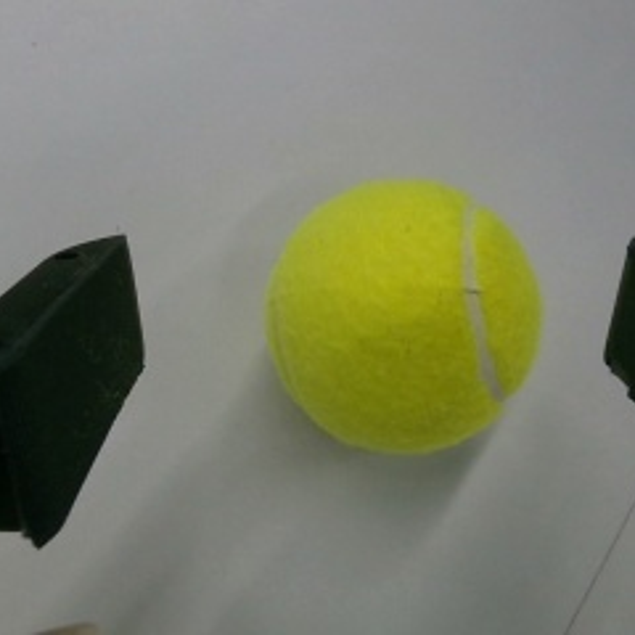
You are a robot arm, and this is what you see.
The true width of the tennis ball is 2.4 inches.
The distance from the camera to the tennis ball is 4.4 inches.
